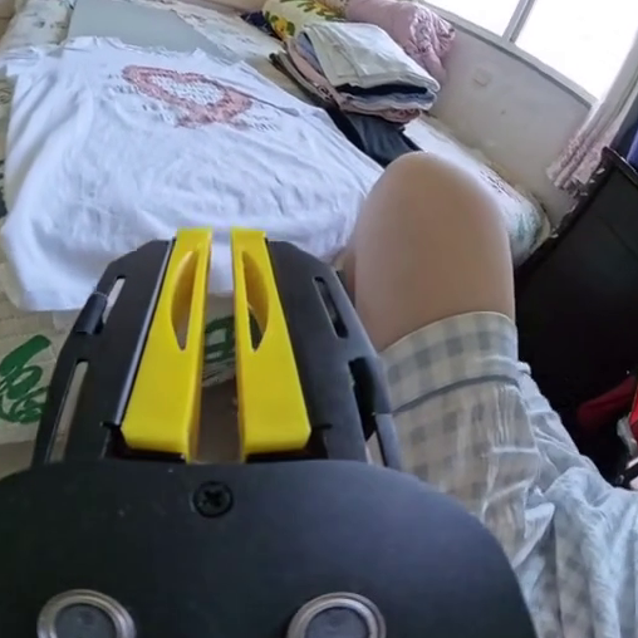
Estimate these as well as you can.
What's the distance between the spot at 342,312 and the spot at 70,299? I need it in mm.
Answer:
224 millimetres
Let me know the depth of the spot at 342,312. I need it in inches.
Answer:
3.7 inches
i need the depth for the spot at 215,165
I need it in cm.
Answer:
35.7 centimetres
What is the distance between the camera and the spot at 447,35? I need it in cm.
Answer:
142.0 centimetres
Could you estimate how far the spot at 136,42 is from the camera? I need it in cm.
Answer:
57.1 centimetres
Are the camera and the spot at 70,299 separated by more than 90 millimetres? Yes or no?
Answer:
Yes
